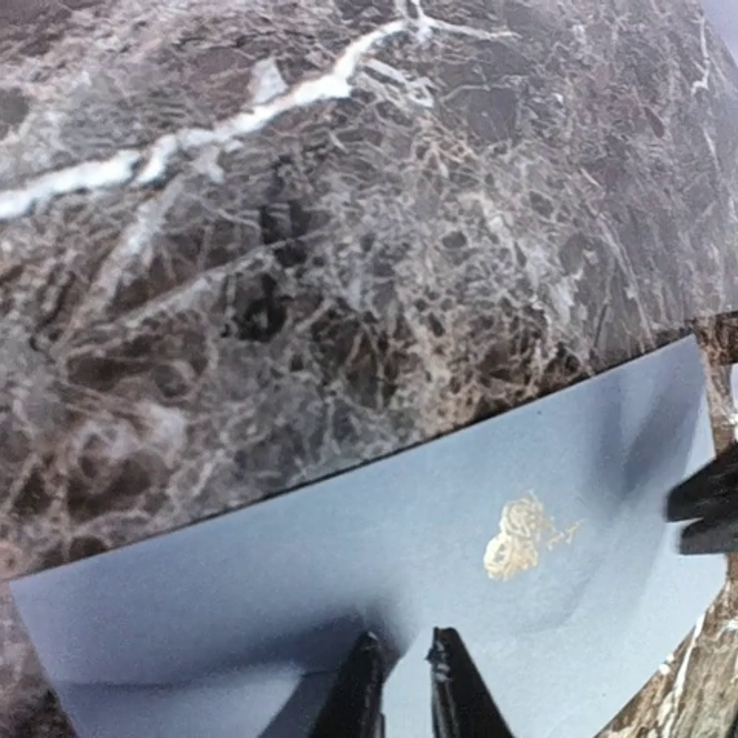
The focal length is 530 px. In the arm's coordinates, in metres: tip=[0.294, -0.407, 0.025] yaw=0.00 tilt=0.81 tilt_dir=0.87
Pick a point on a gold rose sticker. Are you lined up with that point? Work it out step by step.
Gold rose sticker: at (526, 526)
Going straight down, the gripper lands at: (408, 650)
Error right in the picture ≈ 0.039 m
Error up in the picture ≈ 0.021 m
Picture right, in the arm's axes = (cos(yaw), sin(yaw)) = (cos(0.00), sin(0.00)) = (1.000, 0.000)
Picture up, in the arm's axes = (-sin(yaw), cos(yaw)) = (0.000, 1.000)
Move = error right * picture right + error up * picture up = 0.039 * (1.000, 0.000) + 0.021 * (0.000, 1.000) = (0.039, 0.021) m
Target = tip + move = (0.294, -0.407) + (0.039, 0.021) = (0.333, -0.386) m
Length of the move = sqrt(0.039^2 + 0.021^2) = 0.044 m
Lined up (within 0.02 m)? 0.044 >= 0.02, so no
